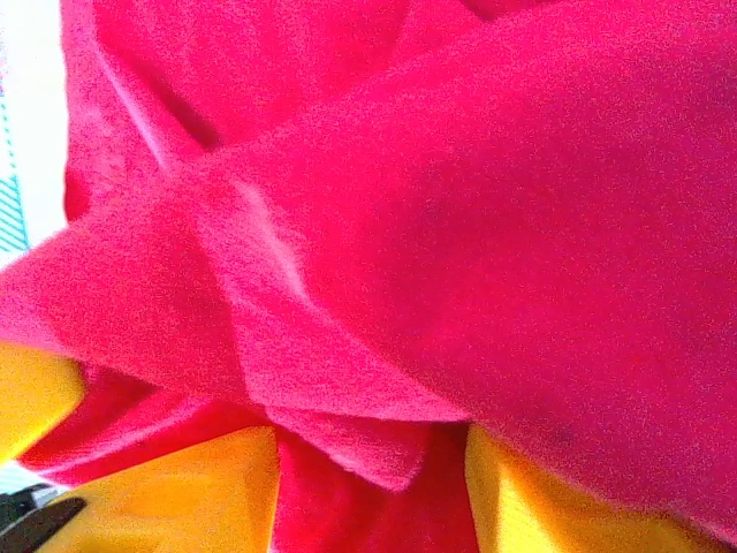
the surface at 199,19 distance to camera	0.194 m.
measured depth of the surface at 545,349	0.076 m.
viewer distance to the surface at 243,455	0.077 m.
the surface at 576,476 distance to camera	0.070 m.
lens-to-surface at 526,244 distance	0.083 m.
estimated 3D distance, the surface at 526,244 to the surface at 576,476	0.039 m.
